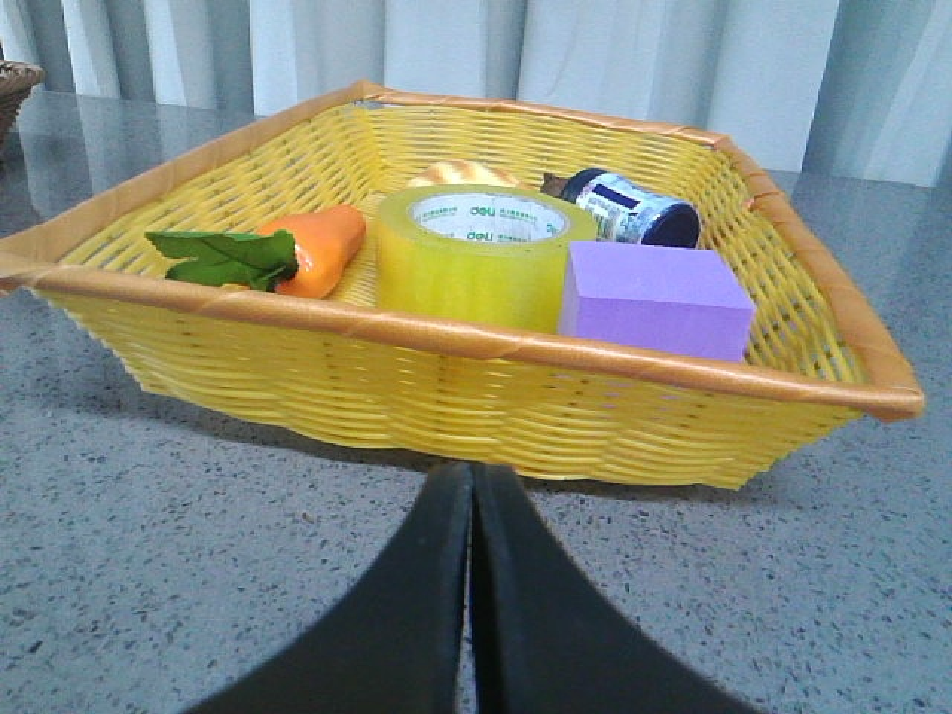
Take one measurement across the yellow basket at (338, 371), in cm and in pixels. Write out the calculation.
Real size ≈ 28.7 cm
Edge pixels: (55, 217), (896, 346)
Size in pixels = sqrt((896 - 55)^2 + (346 - 217)^2) = 851 px
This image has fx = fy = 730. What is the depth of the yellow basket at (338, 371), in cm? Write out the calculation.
Depth = focal length * real size / size in pixels = 730 * 28.7 / 851 = 24.6 cm
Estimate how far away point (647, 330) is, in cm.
26.4
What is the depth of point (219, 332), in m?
0.234
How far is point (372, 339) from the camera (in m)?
0.220
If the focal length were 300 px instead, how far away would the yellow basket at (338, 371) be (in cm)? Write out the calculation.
Depth = focal length * real size / size in pixels = 300 * 28.7 / 851 = 10.1 cm
